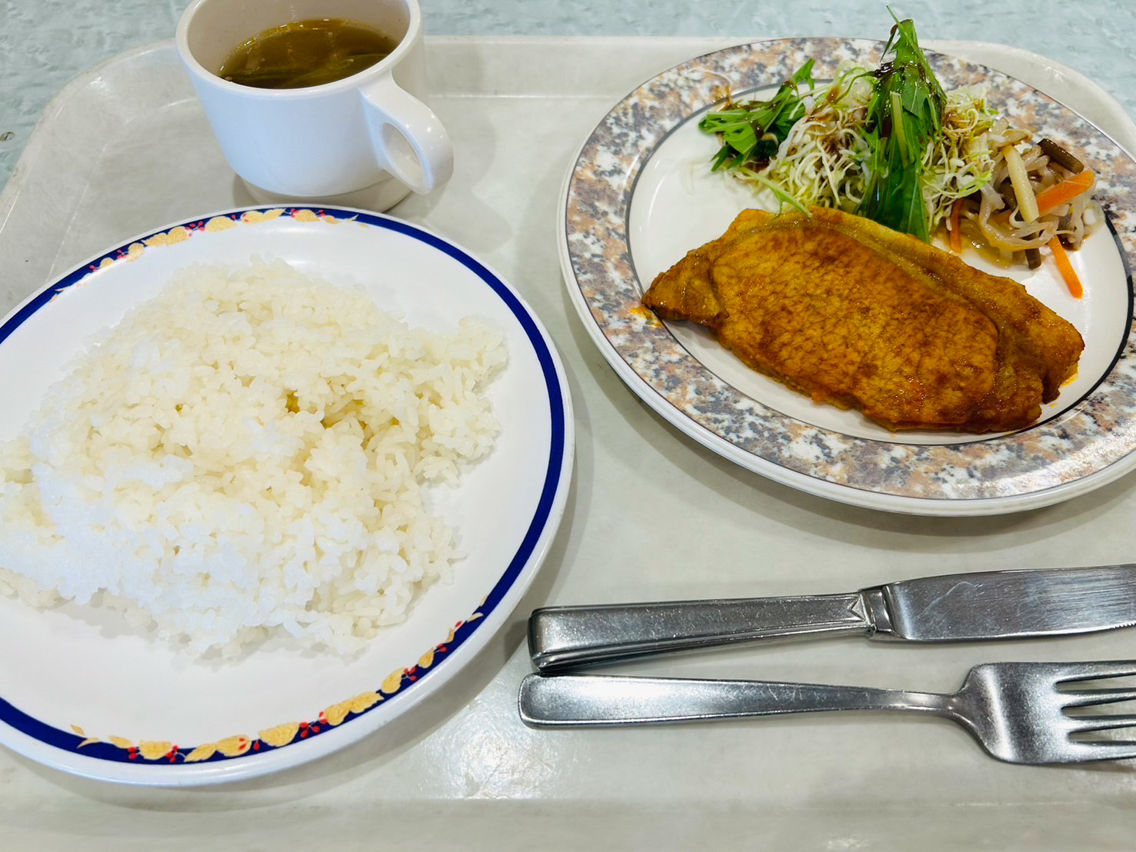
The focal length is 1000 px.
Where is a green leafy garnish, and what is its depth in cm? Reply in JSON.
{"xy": [902, 134], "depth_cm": 39.9}
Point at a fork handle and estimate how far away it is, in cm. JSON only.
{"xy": [699, 697], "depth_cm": 29.3}
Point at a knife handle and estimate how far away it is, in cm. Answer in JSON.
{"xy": [681, 626], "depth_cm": 30.0}
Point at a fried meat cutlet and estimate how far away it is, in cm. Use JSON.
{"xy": [875, 321], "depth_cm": 34.8}
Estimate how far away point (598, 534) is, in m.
0.34
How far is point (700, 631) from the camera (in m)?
0.30
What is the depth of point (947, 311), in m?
0.35
